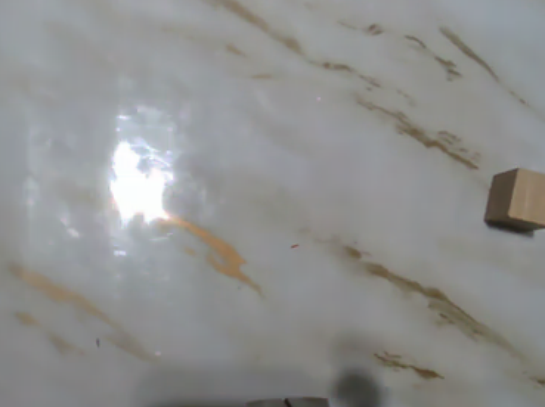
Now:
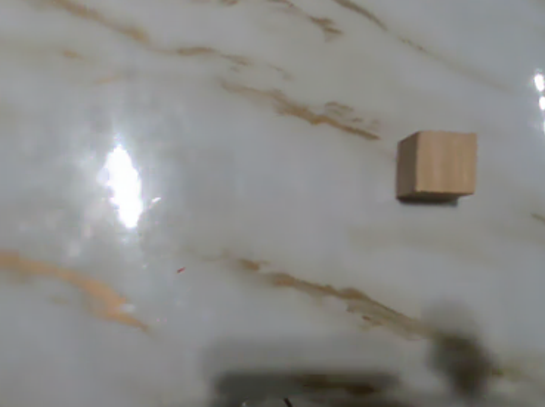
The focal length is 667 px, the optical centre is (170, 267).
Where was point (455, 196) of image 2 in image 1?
[534, 228]
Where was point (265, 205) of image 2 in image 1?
[374, 206]
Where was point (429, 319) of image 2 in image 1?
[493, 326]
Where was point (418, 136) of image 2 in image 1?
[517, 172]
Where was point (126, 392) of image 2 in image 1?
[230, 339]
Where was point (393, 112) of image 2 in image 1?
[493, 149]
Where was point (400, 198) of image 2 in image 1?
[488, 221]
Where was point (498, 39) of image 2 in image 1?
out of view
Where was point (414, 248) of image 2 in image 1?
[491, 265]
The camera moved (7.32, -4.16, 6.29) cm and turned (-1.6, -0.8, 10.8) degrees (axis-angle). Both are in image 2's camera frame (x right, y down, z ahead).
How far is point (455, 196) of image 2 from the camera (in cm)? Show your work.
Same point in image 1: (534, 228)
Lens distortion: small
Corrected for the turn = (534, 228) rotated by (1.6, 0.8, -10.8) degrees = (532, 140)
Parallax in x = 532 - 455 = 77 px
Pixels from centre = 532 - 170 = 362 px
Depth = (focal length · move right - pixels from centre · move ahead) / parallax = (667 · 7.32 - 362 · 6.29) / 77 = (4882.44 - 2276.98) / 77 = 2605.46 / 77 = 33.8 cm
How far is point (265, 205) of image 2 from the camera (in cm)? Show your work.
Same point in image 1: (374, 206)
Lens distortion: small
Corrected for the turn = (374, 206) rotated by (1.6, 0.8, -10.8) degrees = (368, 149)
Parallax in x = 368 - 265 = 103 px
Pixels from centre = 368 - 170 = 198 px
Depth = (focal length · move right - pixels from centre · move ahead) / parallax = (667 · 7.32 - 198 · 6.29) / 103 = (4882.44 - 1245.42) / 103 = 3637.02 / 103 = 35.3 cm
